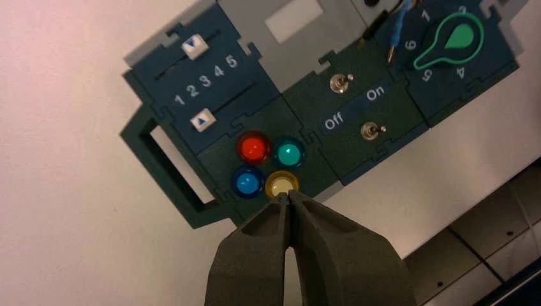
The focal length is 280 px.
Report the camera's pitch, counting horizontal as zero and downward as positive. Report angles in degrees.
82
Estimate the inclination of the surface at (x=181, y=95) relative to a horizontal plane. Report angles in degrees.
0
